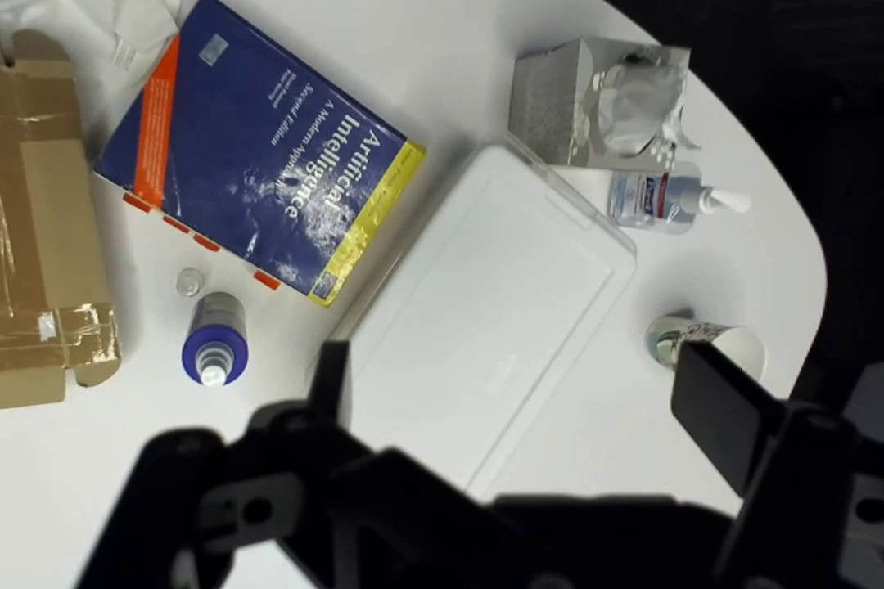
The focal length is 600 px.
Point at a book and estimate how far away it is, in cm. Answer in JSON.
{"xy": [253, 156], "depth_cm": 53.0}
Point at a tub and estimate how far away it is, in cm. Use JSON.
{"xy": [484, 311], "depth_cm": 55.7}
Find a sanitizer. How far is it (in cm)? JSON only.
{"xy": [660, 200], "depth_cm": 65.2}
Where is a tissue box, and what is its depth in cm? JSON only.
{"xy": [545, 110], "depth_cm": 54.5}
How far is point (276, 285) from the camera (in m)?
0.591
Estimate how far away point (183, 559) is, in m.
0.083
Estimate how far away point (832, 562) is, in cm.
7.3
